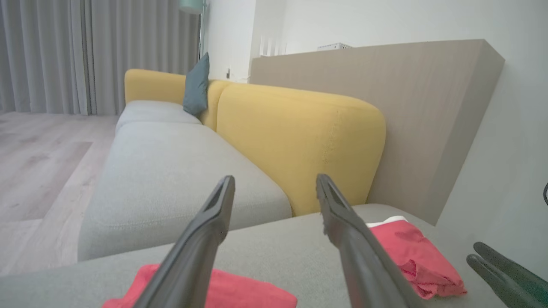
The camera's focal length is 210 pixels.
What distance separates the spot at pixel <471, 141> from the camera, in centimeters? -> 74.2 cm or so.
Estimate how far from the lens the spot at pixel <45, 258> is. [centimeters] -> Approximately 68.3 cm.
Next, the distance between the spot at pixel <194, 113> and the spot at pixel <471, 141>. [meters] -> Somewhere around 1.763 m.
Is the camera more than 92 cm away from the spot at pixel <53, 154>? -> Yes.
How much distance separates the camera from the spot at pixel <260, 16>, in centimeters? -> Maybe 164.1 cm.
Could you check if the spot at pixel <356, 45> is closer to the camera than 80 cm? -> No.
